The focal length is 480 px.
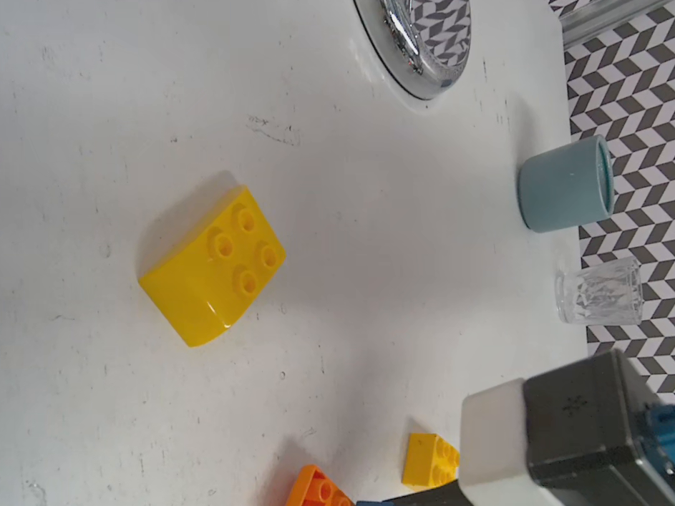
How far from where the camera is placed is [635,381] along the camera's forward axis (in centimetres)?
12.7

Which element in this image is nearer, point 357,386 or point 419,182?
point 357,386

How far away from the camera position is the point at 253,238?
7.95 inches

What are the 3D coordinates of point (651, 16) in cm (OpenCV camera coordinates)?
(40.9, -28.4, 75.3)

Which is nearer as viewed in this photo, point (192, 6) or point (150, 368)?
point (150, 368)

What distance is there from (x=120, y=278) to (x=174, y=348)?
0.033 metres

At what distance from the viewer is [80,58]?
0.579 feet

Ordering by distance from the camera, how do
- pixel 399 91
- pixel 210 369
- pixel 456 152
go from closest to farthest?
pixel 210 369, pixel 399 91, pixel 456 152

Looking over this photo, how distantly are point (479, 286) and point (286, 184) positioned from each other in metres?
0.233

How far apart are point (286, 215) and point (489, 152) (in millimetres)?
296

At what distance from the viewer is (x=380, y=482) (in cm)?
27.4

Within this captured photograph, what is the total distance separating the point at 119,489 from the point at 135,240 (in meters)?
0.086

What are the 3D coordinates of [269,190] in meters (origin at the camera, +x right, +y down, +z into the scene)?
(-0.034, -0.027, 0.244)

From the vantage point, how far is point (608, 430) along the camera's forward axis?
0.115 metres

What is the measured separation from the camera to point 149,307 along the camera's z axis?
177 mm

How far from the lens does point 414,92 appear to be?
372 millimetres

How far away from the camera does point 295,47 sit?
0.281 meters

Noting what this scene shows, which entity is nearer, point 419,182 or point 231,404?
point 231,404

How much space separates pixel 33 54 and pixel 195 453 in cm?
14.4

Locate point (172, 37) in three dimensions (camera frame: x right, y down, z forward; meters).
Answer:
(-0.070, -0.083, 0.214)

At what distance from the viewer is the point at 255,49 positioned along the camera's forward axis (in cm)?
25.5

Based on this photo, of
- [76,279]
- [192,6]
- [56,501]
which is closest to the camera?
[56,501]

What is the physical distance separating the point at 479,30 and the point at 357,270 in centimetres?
31.6
